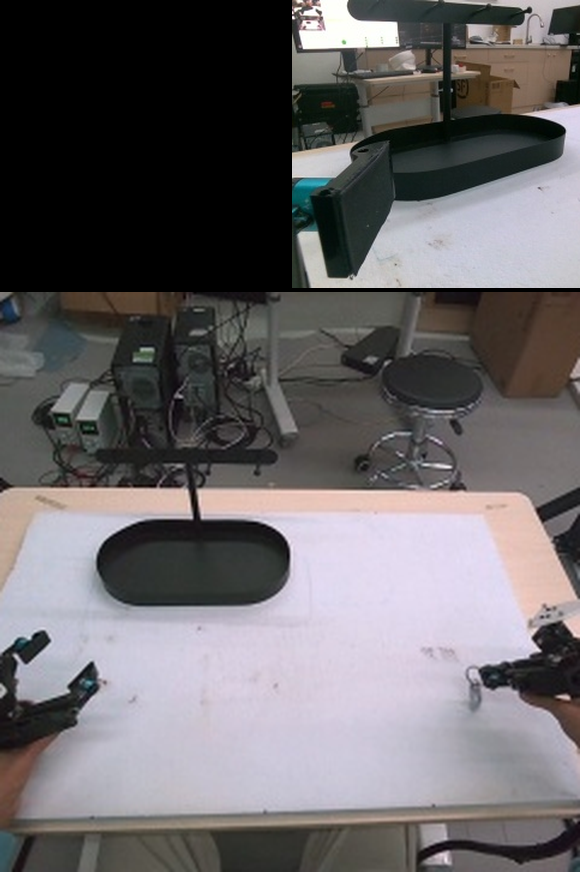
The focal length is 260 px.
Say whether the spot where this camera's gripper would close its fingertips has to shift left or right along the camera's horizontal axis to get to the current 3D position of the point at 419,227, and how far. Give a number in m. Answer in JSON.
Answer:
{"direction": "left", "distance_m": 0.036}

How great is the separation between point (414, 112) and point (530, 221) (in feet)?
6.239

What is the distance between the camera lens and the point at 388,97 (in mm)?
1957

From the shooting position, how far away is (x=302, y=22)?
1.459 meters

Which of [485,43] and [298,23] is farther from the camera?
[485,43]

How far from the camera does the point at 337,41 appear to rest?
61.92 inches

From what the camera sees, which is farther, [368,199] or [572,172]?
[572,172]

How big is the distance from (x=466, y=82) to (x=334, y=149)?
2.147 m

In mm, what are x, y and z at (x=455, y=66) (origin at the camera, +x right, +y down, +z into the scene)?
(130, -491, 1653)

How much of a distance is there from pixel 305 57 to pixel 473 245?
3.066 m

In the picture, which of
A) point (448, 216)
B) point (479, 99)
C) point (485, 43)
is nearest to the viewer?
point (448, 216)

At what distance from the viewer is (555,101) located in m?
3.188

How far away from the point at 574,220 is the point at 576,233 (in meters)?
0.018

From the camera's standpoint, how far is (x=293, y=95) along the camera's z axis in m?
2.750

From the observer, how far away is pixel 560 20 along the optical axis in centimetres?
316.0

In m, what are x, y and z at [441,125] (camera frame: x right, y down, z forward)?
(0.010, -0.029, 0.408)

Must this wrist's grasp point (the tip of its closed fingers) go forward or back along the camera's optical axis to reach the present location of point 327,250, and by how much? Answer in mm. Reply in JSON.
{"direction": "back", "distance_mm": 45}

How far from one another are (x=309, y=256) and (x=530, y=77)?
126.15 inches

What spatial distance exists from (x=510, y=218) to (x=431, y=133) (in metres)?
0.214

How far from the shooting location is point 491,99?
87.80 inches

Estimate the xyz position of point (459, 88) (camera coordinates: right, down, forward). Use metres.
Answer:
(0.234, -0.545, 2.540)

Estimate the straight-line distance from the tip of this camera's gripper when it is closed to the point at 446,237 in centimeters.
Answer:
11.5

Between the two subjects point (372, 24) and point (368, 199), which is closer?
point (368, 199)

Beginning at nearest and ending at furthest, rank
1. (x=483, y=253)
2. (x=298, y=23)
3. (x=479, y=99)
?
(x=483, y=253) → (x=298, y=23) → (x=479, y=99)

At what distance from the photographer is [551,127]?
1.279 feet

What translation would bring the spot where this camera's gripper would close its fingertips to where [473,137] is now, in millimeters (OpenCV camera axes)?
(39, -18, 312)

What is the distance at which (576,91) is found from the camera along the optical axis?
1411mm
